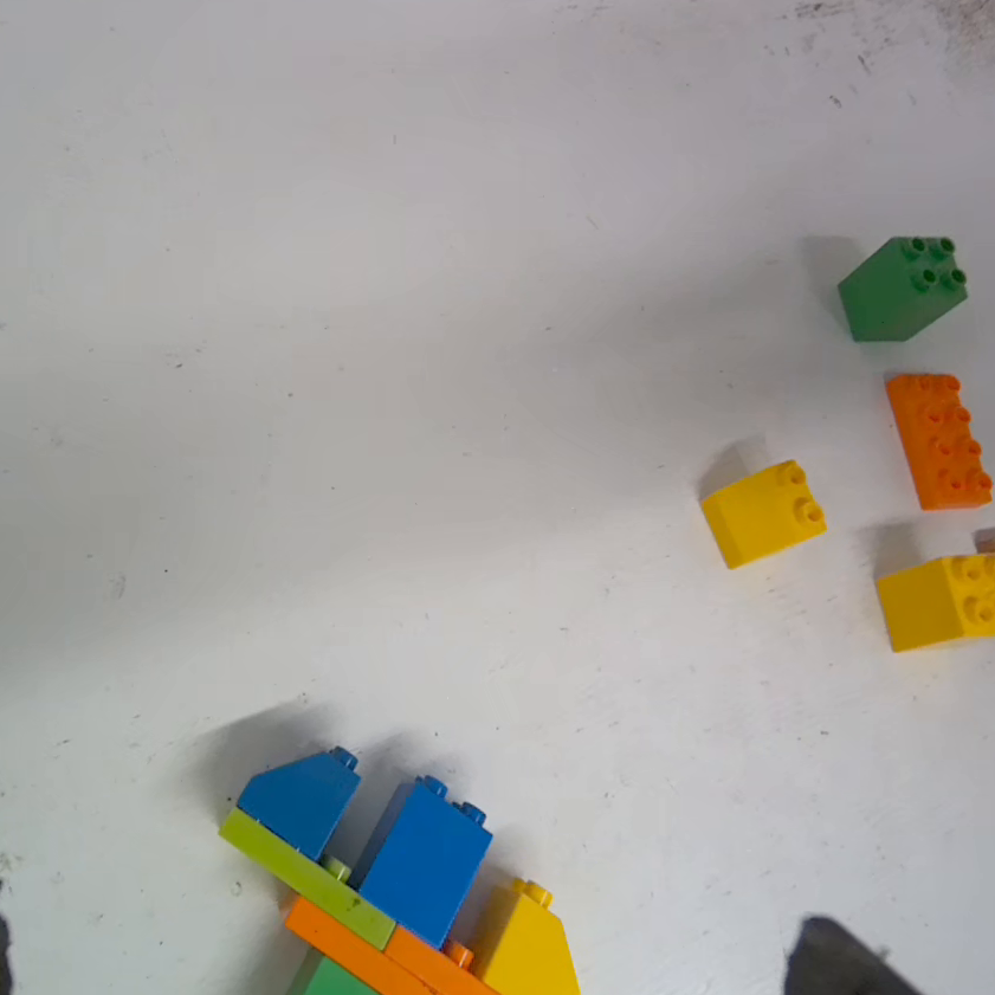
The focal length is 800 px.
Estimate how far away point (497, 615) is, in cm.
32.6
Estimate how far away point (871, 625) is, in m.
0.356
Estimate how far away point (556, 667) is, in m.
0.324
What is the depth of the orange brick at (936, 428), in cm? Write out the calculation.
True size ≈ 6.4 cm
Edges: (920, 374), (961, 509)
Size in the image = √((961 - 920)² + (509 - 374)²) = 141 px
Depth = focal length × true size / size in the image = 800 × 6.4 / 141 = 36.3 cm
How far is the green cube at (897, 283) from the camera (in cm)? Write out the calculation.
True size ≈ 4.2 cm
Edges: (876, 251), (927, 327)
Size in the image = √((927 - 876)² + (327 - 251)²) = 92 px
Depth = focal length × true size / size in the image = 800 × 4.2 / 92 = 36.5 cm
